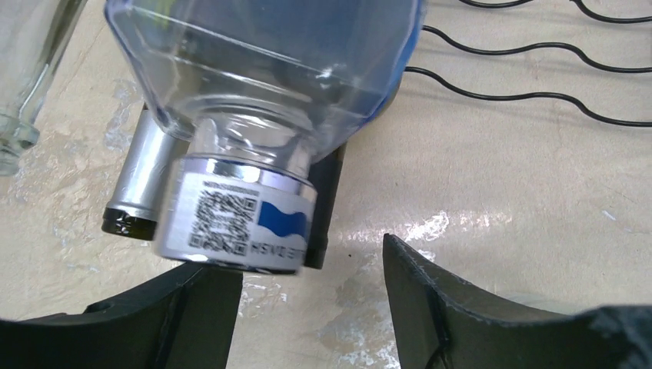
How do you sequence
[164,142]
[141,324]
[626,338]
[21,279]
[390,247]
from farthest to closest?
[21,279] → [164,142] → [390,247] → [141,324] → [626,338]

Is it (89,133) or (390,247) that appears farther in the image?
(89,133)

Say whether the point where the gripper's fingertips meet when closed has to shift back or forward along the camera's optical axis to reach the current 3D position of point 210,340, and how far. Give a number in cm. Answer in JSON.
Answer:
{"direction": "back", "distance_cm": 4.6}

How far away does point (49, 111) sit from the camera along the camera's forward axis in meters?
0.26

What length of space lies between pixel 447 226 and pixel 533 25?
16.9cm

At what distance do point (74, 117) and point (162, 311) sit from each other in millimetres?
254

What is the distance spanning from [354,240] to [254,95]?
149 mm

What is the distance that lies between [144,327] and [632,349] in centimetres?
7.7

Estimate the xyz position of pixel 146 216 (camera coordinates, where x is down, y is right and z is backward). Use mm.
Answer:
(15, -95, -169)

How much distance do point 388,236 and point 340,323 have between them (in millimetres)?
97

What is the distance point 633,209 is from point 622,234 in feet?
0.06

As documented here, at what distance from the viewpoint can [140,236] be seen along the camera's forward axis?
169 mm

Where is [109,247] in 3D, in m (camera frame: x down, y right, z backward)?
(0.043, -0.156, -0.230)

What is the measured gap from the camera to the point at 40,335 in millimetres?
43

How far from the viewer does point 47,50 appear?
107 mm

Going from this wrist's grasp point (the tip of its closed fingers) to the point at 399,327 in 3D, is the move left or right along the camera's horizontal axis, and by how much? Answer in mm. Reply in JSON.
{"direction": "right", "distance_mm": 32}

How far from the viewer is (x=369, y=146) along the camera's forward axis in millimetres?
235

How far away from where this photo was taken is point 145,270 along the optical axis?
0.23 metres

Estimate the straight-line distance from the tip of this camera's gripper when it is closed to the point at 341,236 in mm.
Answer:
77

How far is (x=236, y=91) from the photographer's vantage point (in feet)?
0.29

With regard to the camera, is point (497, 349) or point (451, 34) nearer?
point (497, 349)

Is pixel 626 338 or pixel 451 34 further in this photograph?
pixel 451 34

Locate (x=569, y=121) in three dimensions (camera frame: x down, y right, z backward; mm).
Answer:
(-46, 168, -231)

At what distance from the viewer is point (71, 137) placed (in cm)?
24.9

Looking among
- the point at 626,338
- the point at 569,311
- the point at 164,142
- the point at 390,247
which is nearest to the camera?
the point at 626,338

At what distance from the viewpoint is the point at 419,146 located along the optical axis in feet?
0.77

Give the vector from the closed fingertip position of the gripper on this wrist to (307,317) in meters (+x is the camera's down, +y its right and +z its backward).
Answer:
(0.060, -0.008, -0.065)
